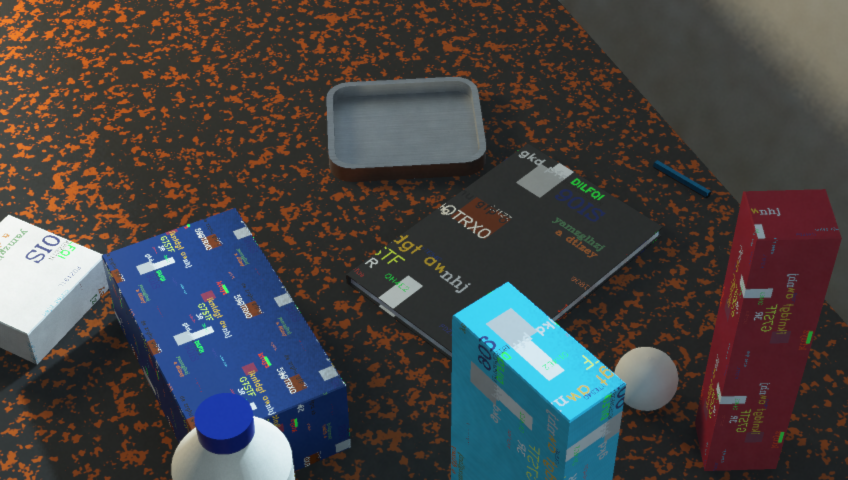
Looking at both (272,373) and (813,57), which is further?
(813,57)

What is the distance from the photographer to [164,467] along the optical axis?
87.4cm

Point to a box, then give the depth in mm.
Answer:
(765, 326), 773 mm

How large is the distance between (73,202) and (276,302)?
23.3 centimetres

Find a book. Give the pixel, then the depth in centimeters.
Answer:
(503, 241), 99.4 centimeters

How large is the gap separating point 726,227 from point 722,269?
42 millimetres

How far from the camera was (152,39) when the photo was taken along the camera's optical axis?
117.2cm

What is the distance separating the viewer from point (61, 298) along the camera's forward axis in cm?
93.1

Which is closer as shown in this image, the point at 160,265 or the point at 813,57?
the point at 160,265

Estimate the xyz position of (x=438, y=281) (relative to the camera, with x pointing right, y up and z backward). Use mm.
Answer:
(10, -28, -967)

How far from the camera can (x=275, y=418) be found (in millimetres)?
826

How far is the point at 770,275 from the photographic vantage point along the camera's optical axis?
74.4cm

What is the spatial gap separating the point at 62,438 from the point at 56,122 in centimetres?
30.6

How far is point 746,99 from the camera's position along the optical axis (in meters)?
1.431

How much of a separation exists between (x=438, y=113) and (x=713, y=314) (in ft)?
0.900

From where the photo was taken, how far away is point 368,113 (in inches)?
43.32

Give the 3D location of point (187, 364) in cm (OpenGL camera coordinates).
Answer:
(-14.1, -7.4, -85.0)

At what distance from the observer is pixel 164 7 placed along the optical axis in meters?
1.203

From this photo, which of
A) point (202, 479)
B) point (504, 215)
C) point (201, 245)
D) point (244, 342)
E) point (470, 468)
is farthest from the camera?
point (504, 215)
